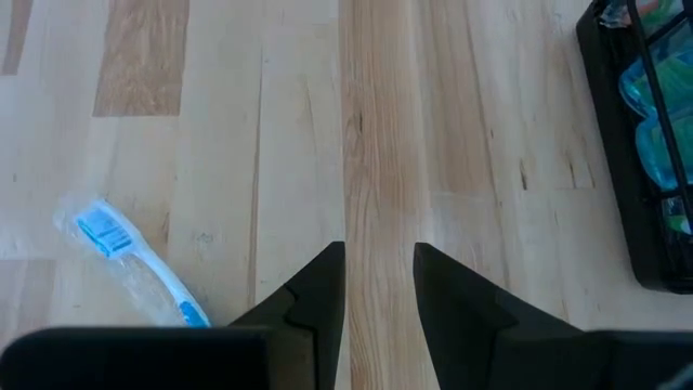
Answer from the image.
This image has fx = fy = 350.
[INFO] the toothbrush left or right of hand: left
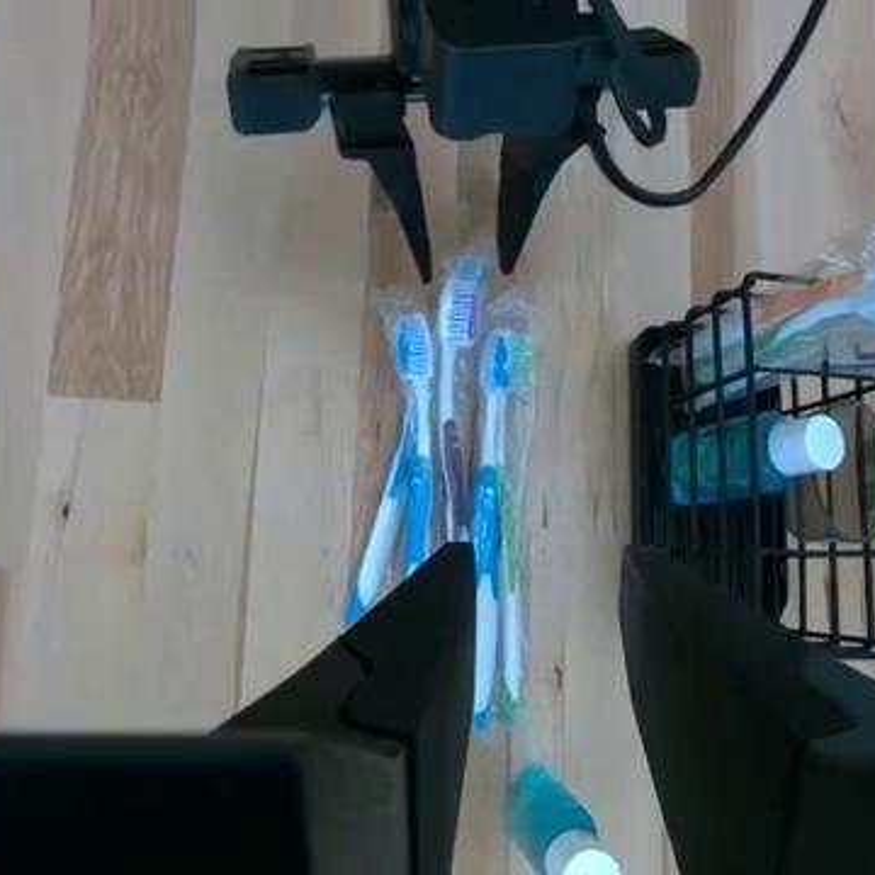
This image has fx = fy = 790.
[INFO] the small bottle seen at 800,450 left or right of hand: right
